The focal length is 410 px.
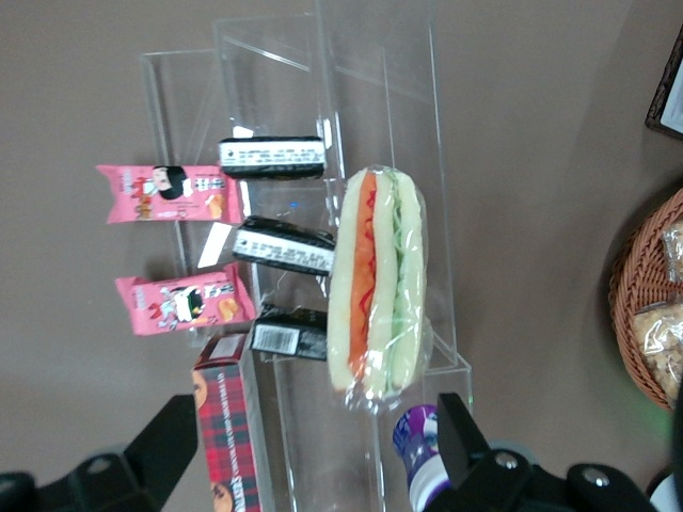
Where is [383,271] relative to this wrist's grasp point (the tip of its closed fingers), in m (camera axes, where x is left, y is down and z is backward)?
(-0.031, -0.045, -0.080)

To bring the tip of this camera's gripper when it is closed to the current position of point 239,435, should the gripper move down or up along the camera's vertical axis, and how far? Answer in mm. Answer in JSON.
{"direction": "down", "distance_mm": 101}

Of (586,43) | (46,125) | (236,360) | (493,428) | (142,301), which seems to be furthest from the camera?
(493,428)

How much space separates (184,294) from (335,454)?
258mm

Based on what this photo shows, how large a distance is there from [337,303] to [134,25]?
36.2 cm

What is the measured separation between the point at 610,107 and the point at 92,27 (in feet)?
1.788

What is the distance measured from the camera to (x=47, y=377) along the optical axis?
0.441 meters

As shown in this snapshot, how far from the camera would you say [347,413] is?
0.468 metres

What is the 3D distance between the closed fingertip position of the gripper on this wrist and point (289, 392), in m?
0.320

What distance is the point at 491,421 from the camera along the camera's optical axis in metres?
0.494

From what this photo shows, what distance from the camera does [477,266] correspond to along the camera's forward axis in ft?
1.522

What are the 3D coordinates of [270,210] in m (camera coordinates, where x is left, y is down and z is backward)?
(0.079, -0.048, -0.431)

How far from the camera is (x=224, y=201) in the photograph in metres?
0.373

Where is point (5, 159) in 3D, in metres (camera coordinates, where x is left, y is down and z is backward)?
(0.339, -0.097, -0.406)

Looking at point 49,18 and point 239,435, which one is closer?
point 239,435

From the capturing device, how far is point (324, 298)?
446 mm

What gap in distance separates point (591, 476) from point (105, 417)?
0.503 meters

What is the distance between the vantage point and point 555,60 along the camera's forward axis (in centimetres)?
43.8

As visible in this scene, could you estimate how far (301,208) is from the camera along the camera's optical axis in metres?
0.435

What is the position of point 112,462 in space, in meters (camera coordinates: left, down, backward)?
(0.056, 0.049, -0.097)

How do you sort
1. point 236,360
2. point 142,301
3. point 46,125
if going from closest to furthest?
point 236,360 < point 142,301 < point 46,125

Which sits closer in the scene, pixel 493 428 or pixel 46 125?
pixel 46 125

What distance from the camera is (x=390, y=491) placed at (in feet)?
1.600

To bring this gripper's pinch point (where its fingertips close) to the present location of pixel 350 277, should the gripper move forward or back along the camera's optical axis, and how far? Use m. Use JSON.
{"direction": "forward", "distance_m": 0.084}

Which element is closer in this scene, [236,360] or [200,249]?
[236,360]

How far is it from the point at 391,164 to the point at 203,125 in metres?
0.198

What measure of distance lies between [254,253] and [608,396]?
0.474 metres
